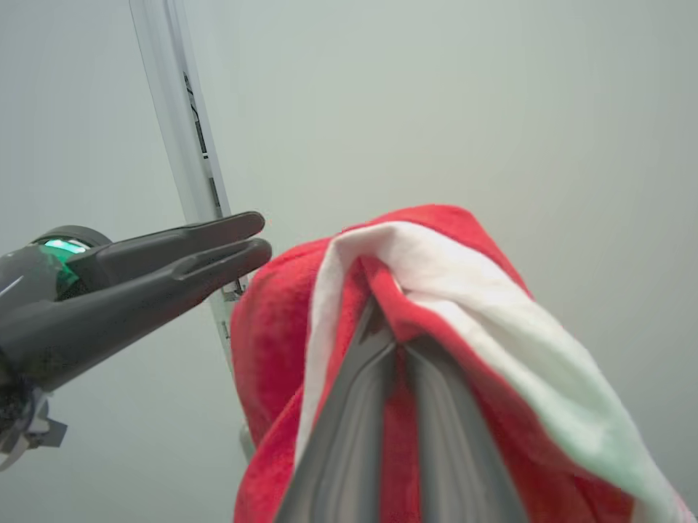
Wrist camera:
Input: For this image, determine the depth of the spot at (687, 492). Measure in centimetres. A rough figure will do. Digits only.
Output: 48
Input: distance the spot at (622, 313) and the spot at (142, 130)
Measure in centimetres. A rough figure will do. Digits only.
Output: 77
Input: what is distance of the spot at (564, 217) to the camera
Measure in centimetres. A rough figure will do. Digits only.
Output: 49
